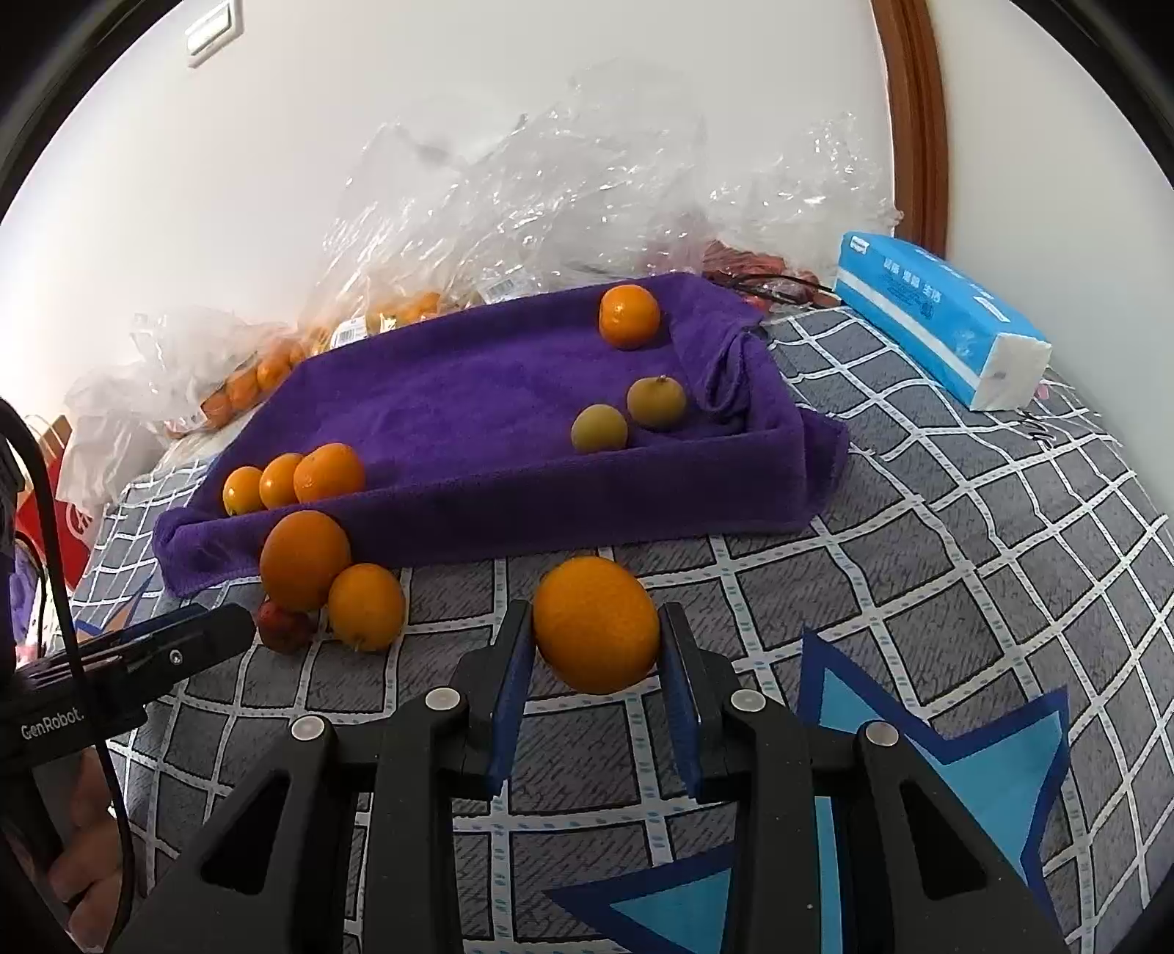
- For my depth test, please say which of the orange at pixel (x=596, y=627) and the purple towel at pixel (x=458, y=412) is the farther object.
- The purple towel
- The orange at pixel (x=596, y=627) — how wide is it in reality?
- 1.2 inches
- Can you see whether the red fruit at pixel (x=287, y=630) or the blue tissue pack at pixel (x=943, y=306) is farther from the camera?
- The blue tissue pack
